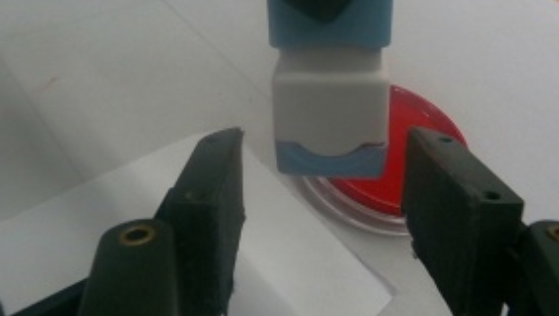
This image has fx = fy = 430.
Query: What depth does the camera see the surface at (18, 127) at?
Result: Roughly 17.1 centimetres
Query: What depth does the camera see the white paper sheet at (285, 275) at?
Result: Roughly 15.3 centimetres
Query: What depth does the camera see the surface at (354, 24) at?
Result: Roughly 7.7 centimetres
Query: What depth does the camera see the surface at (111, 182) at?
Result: Roughly 16.3 centimetres
